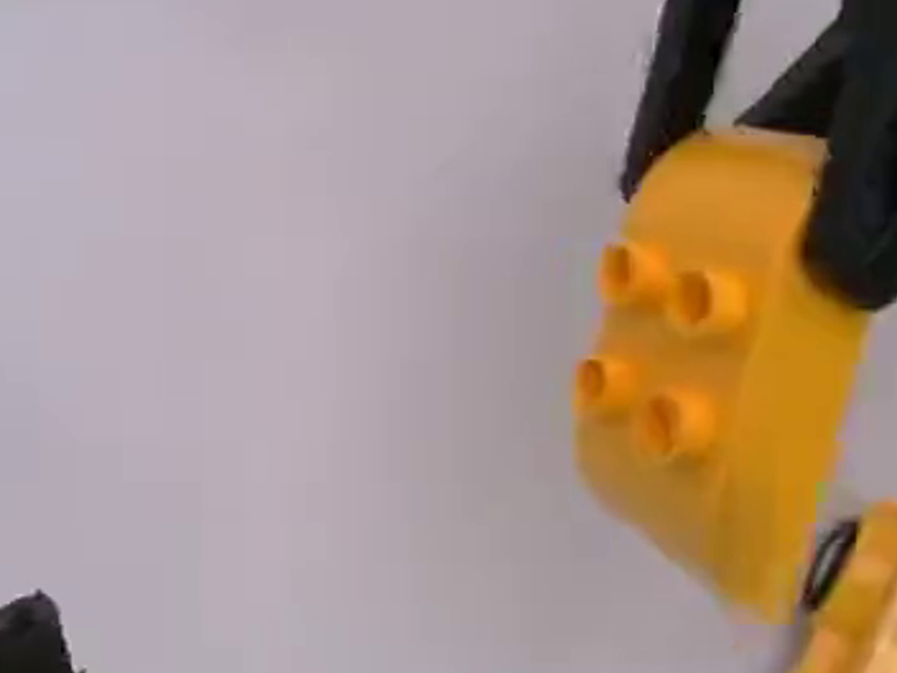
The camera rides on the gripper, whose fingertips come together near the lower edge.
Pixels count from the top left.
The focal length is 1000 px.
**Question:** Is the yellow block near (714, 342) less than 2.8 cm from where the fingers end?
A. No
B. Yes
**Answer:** A

